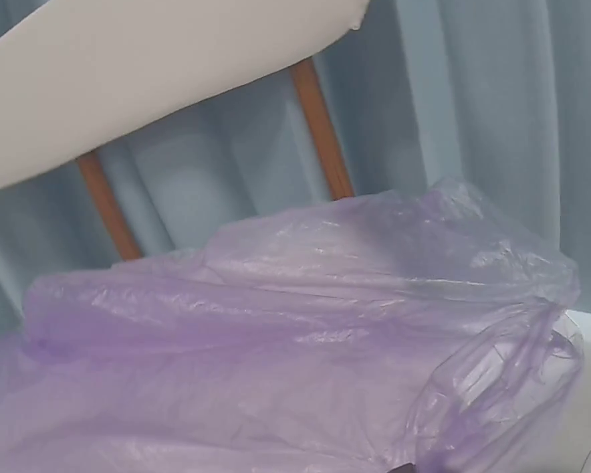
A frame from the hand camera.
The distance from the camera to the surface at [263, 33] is 32.0 cm.
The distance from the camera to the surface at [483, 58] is 42.3 cm.
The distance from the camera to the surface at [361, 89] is 43.4 cm.
